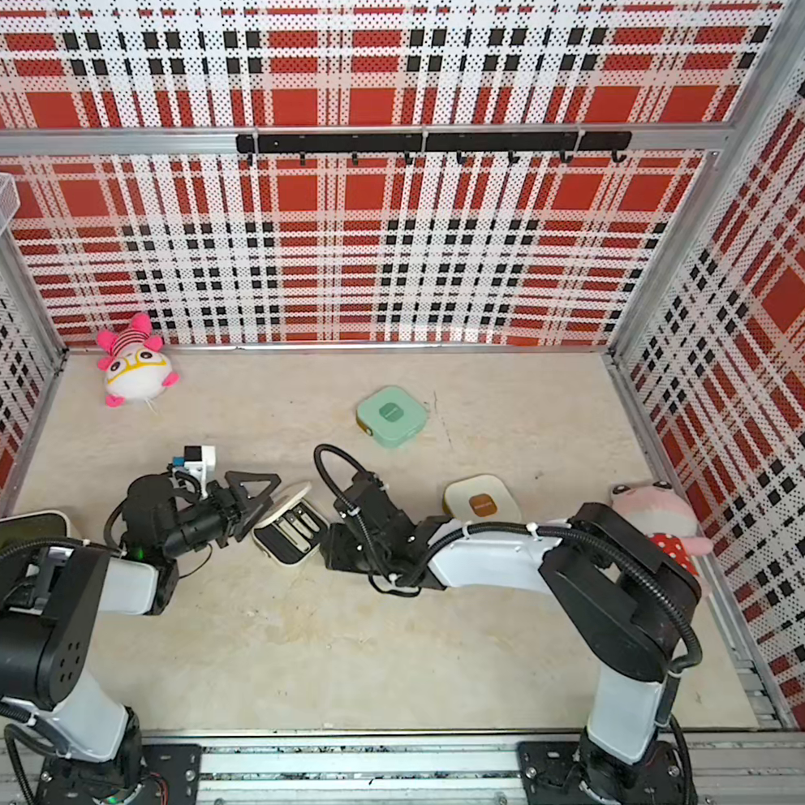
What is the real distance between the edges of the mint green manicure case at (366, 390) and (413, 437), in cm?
12.9
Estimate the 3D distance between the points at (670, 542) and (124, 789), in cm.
81.4
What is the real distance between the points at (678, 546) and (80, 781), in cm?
86.5
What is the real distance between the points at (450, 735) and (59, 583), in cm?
58.2
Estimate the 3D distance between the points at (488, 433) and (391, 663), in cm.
45.5
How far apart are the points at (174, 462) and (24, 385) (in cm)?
49.5
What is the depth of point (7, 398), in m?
1.102
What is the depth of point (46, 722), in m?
0.533
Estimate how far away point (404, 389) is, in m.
1.152
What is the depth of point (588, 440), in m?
1.091
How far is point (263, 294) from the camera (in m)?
1.196
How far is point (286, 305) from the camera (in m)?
1.223
